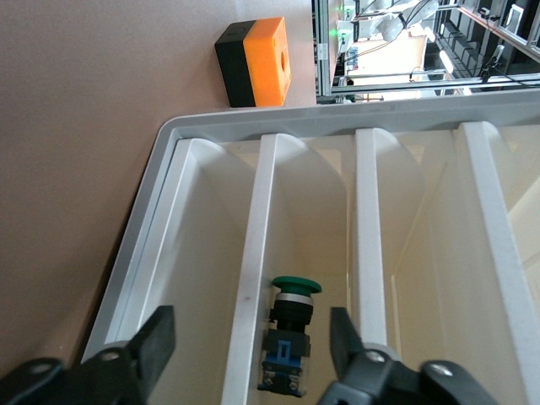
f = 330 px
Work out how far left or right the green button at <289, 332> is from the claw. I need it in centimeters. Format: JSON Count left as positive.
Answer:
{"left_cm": -2.2}
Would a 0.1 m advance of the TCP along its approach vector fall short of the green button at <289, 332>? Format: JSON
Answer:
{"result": false}
